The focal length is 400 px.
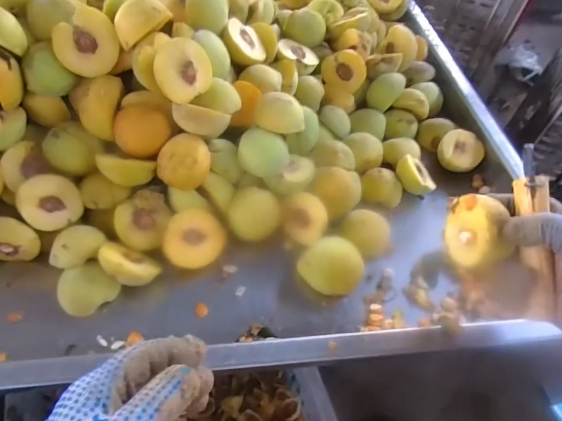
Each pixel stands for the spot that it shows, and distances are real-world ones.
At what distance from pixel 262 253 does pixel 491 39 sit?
2.558 ft

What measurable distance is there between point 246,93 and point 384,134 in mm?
227

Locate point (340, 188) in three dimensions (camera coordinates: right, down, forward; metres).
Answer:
(0.069, -0.025, 0.464)

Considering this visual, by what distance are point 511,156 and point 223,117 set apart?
0.38 metres

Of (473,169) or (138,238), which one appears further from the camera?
(473,169)

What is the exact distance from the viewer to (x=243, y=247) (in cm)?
45.1

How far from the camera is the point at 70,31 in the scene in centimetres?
39.6

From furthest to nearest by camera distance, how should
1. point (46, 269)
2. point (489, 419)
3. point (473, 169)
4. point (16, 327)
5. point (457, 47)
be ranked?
point (457, 47) > point (489, 419) > point (473, 169) > point (46, 269) > point (16, 327)

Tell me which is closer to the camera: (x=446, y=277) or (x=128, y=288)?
(x=128, y=288)

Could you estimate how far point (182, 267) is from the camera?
43.2 centimetres

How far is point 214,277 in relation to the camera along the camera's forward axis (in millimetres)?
430

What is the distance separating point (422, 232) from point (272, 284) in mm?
209

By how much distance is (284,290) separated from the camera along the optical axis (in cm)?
43.1

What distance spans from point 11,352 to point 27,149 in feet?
0.68

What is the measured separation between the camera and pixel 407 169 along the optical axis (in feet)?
1.68

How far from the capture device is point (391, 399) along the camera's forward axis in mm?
736

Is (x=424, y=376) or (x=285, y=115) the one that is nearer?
(x=285, y=115)

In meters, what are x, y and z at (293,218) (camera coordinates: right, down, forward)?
(0.014, 0.009, 0.452)

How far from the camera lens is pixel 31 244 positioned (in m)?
0.40

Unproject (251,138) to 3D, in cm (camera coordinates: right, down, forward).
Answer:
(-3.3, -8.0, 43.9)

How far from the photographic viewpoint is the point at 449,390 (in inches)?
28.63

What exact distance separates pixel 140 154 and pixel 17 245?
6.16 inches

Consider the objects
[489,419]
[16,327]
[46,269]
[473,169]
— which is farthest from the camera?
[489,419]
